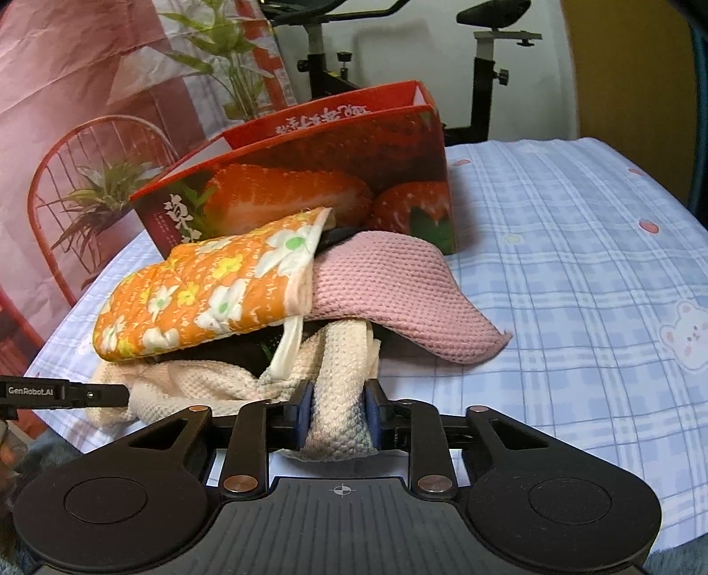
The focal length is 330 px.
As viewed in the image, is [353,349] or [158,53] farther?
[158,53]

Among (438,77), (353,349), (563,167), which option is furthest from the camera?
(438,77)

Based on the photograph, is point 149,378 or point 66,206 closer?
point 149,378

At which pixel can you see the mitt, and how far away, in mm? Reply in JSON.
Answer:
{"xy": [207, 297], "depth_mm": 191}

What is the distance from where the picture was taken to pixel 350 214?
26.1 centimetres

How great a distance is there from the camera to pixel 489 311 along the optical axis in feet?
0.679

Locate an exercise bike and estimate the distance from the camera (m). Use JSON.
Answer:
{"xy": [482, 66], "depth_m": 0.694}

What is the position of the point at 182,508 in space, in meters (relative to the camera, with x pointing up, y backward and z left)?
(-0.035, -0.046, 0.028)

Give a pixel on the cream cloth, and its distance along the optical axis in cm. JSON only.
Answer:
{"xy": [199, 380], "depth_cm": 17.7}

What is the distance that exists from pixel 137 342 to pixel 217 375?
2.94 inches

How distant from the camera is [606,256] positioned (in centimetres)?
20.4

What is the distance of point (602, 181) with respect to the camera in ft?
0.941

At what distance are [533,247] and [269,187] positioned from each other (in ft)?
0.745

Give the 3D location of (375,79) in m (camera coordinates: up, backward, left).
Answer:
(0.966, -1.133, -0.161)

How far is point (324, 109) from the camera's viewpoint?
15.46 inches

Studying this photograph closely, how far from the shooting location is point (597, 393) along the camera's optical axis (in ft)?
0.447

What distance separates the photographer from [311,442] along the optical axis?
0.400 feet

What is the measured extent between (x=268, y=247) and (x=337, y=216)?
3.44 inches

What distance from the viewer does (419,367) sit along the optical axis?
192 mm

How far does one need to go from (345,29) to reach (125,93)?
984 mm

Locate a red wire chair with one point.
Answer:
(88,145)
